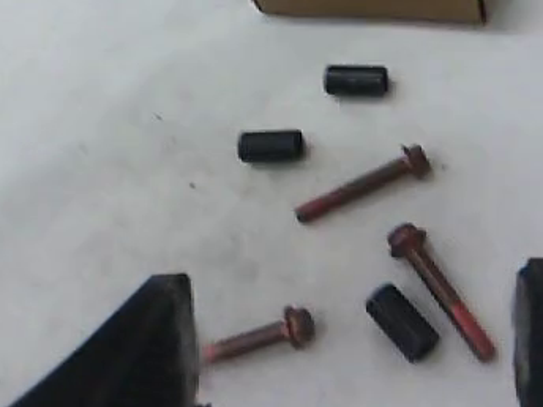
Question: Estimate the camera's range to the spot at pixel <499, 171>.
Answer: 38.8 cm.

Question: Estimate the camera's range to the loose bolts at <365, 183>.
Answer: 40.0 cm.

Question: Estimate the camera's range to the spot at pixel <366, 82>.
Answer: 41.5 cm.

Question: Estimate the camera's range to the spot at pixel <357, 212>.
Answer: 40.5 cm.

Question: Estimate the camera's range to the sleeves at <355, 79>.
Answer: 41.7 cm.

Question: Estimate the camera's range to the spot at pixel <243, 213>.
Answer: 42.8 cm.

